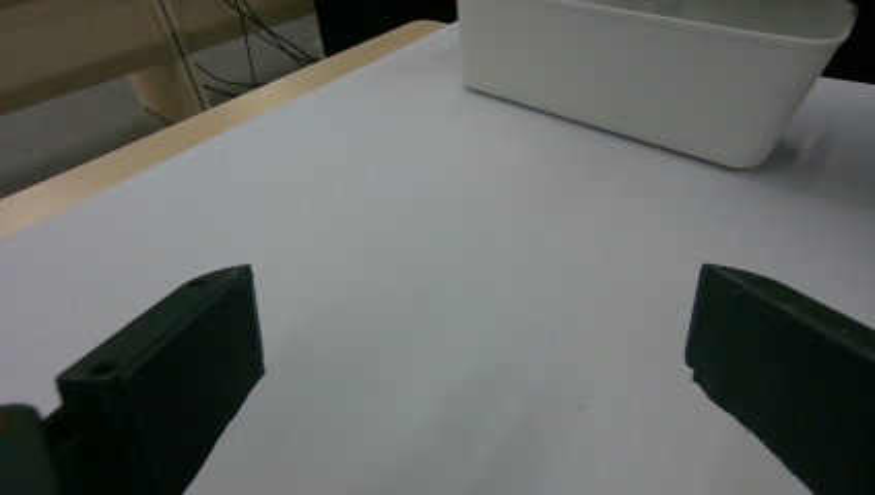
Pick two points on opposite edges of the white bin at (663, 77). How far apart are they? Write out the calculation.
Actual size ≈ 26.0 cm
Edges: (465, 84), (814, 84)
Size in the image = 814 - 465 = 349 px
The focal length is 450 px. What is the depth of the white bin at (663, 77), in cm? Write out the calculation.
Depth = focal length * actual size / size in the image = 450 * 26.0 / 349 = 33.5 cm
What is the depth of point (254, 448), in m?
0.189
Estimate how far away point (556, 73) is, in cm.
36.2
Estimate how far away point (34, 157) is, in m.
1.630
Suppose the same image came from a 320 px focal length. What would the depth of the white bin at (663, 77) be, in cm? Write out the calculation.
Depth = focal length * actual size / size in the image = 320 * 26.0 / 349 = 23.8 cm
